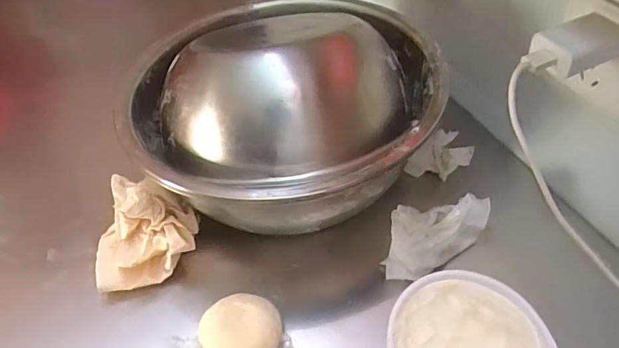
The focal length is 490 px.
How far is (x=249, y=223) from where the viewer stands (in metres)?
0.469

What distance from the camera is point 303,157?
42.8 centimetres

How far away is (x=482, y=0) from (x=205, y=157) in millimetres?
371

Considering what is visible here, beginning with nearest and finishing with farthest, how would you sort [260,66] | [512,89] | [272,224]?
[512,89] < [260,66] < [272,224]

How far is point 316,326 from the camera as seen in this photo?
54.2cm

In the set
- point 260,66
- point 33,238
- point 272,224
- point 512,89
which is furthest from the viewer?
point 33,238

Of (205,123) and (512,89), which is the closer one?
(512,89)

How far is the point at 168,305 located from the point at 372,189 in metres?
0.224

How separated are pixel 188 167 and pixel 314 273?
0.622ft

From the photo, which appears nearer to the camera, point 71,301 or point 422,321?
point 422,321

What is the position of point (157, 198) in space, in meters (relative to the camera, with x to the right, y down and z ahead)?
(-0.155, 0.025, 0.497)

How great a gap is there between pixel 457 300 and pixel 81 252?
0.375 metres

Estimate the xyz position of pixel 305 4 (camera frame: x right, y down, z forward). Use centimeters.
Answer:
(-0.5, -21.9, 62.9)

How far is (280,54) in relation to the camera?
41.1cm

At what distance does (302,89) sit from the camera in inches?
16.59

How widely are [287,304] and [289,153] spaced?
0.651 ft

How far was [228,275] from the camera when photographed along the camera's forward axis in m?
0.534

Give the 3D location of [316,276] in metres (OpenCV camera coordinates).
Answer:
(0.008, 0.114, 0.542)

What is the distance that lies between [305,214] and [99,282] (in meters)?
0.206

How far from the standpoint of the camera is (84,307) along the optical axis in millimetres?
470

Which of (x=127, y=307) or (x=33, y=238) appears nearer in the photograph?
(x=127, y=307)

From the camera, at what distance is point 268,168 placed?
0.426 meters

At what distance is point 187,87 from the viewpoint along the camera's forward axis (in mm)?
444
